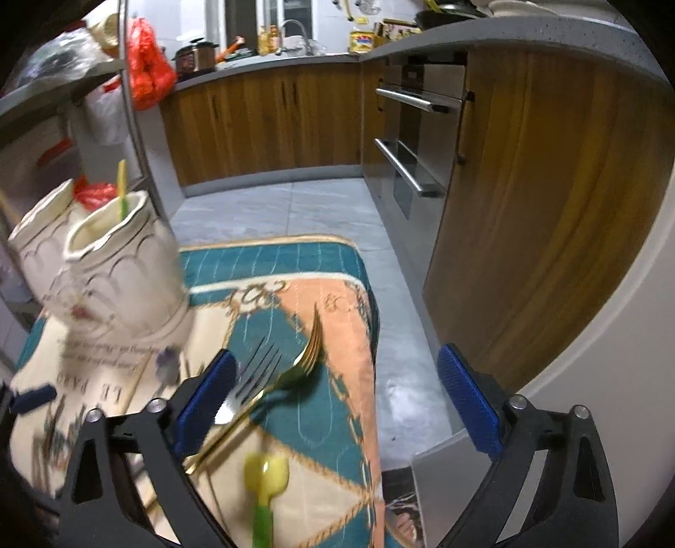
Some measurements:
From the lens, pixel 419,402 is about 615 mm away.
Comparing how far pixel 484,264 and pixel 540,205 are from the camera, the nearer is pixel 540,205.
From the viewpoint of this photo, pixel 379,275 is 952 mm away.
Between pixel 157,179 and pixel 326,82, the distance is 1101 mm.
